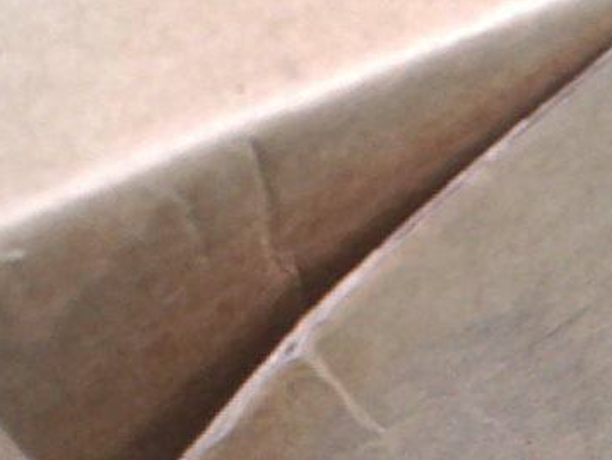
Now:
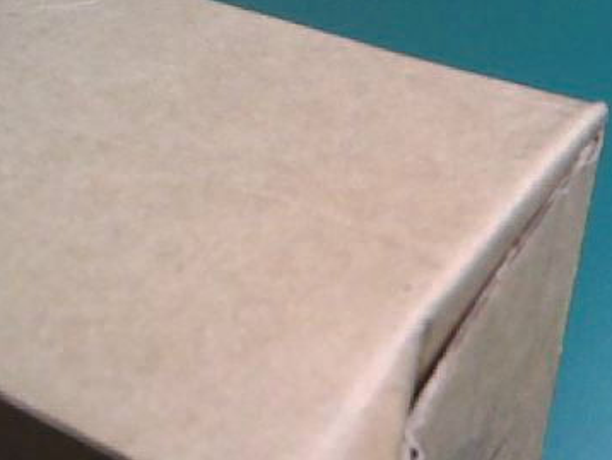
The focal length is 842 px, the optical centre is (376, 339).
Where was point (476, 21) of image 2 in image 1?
out of view
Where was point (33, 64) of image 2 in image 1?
out of view
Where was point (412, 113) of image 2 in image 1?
out of view
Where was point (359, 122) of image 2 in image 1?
out of view
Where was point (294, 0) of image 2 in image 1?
out of view
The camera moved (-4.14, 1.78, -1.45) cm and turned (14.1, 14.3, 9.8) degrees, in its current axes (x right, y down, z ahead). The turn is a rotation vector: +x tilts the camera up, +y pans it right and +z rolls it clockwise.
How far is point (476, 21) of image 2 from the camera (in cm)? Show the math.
Same point in image 1: out of view, so can't triangulate
Depth by eye ≈ 47.1 cm
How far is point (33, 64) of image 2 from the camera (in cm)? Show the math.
Same point in image 1: out of view, so can't triangulate
Depth by eye ≈ 15.4 cm
